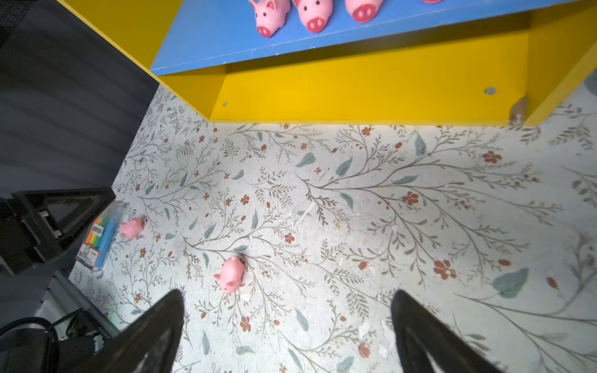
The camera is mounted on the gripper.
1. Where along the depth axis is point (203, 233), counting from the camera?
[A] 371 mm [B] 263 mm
A
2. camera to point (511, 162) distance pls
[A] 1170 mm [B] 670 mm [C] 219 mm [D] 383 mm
C
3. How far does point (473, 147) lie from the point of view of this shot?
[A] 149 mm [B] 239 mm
B
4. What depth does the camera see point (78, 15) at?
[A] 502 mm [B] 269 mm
B
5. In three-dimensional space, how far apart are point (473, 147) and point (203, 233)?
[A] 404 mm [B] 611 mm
A
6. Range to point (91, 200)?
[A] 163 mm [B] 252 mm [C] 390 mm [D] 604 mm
B
